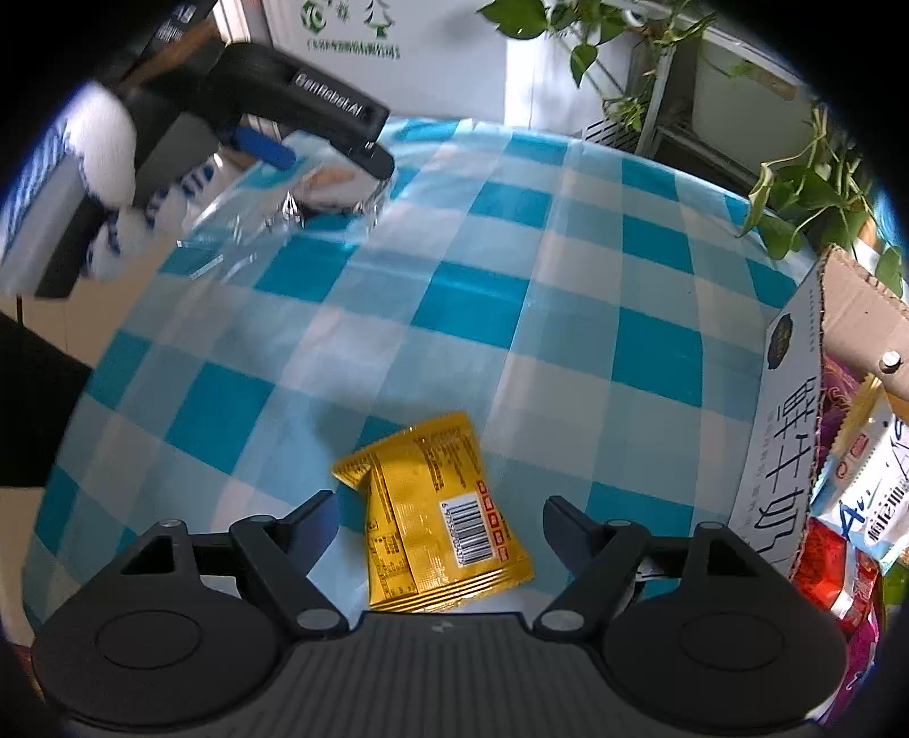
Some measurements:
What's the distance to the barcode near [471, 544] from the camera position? Approx. 0.162 meters
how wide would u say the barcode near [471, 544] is Approx. 0.015 meters
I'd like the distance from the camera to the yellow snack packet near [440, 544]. Approx. 0.161 meters
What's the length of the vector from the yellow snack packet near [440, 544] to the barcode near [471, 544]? Approx. 0.013 meters
